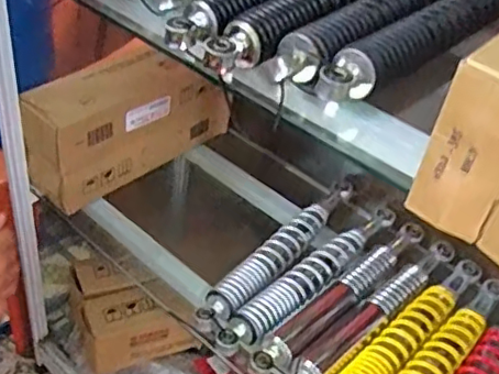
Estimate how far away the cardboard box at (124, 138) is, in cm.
97.7
